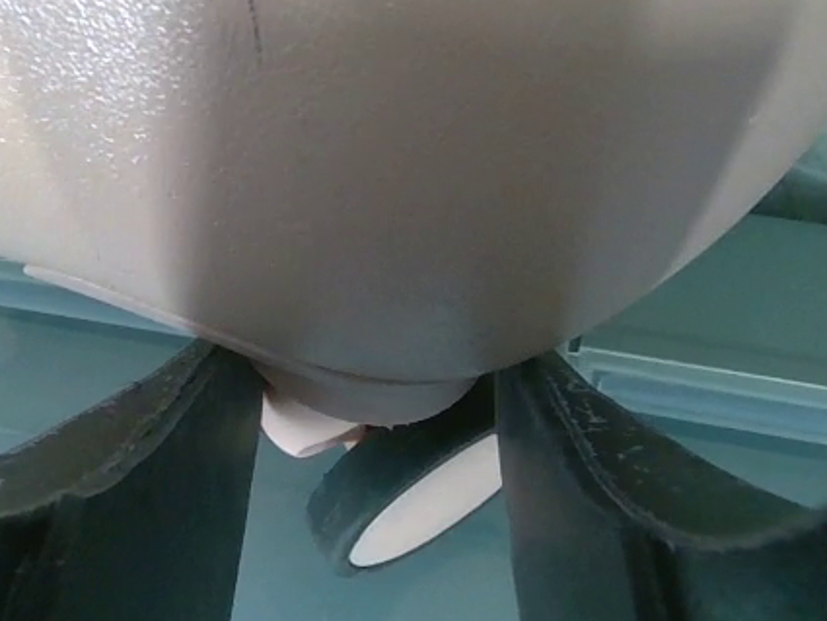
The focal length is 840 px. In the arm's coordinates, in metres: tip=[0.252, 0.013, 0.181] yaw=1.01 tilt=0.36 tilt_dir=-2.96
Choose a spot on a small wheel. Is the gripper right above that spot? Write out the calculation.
Small wheel: at (413, 477)
Where the gripper would land: (385, 317)
Offset right in the image: about 0.009 m
Offset up in the image: about -0.019 m
Image right, in the arm's axes = (cos(yaw), sin(yaw)) = (cos(1.01), sin(1.01)) = (0.532, 0.847)
Image up, in the arm's axes = (-sin(yaw), cos(yaw)) = (-0.847, 0.532)
Move = offset right * image right + offset up * image up = 0.009 * (0.532, 0.847) + (-0.019) * (-0.847, 0.532) = (0.021, -0.002) m
Goal = tip + move = (0.252, 0.013) + (0.021, -0.002) = (0.273, 0.011) m
Length of the move = sqrt(0.021^2 + (-0.002)^2) = 0.021 m
Lined up (within 0.02 m)? 0.021 >= 0.02, so no
